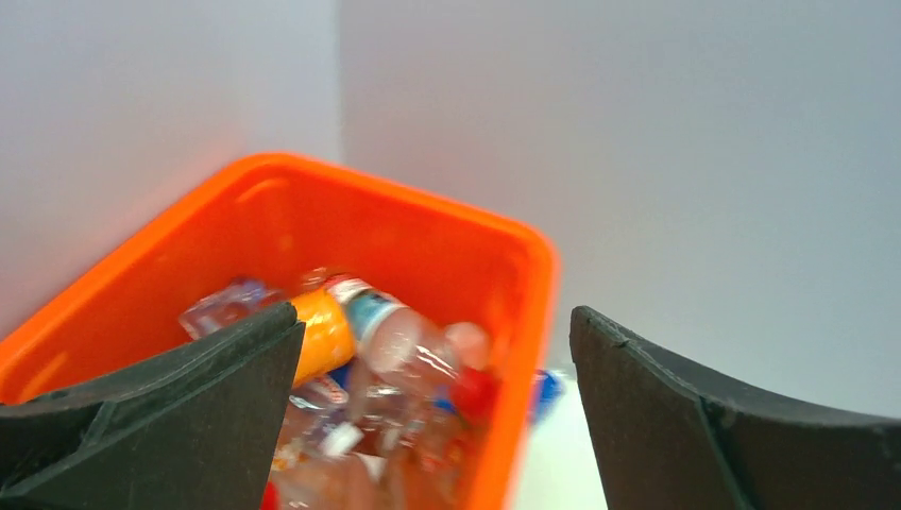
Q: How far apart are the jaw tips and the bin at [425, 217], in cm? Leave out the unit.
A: 28.0
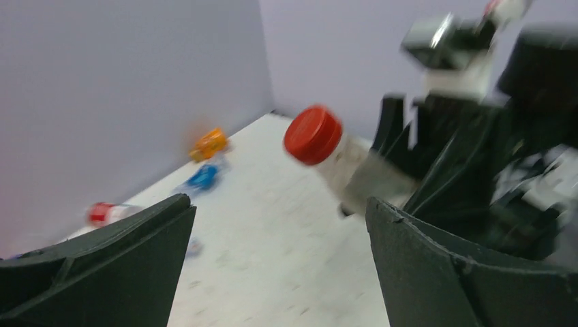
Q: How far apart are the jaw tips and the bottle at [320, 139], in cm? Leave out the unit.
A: 6.3
